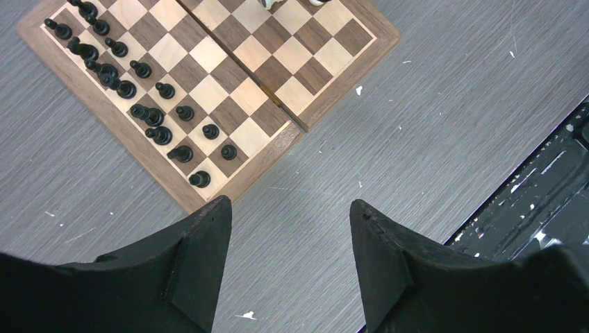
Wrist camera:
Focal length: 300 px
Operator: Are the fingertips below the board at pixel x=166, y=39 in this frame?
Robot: Yes.
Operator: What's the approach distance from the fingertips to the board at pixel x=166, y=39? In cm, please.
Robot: 21.9 centimeters more.
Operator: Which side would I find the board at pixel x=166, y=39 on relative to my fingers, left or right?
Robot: Left!
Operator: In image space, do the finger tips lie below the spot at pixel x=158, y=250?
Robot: No.
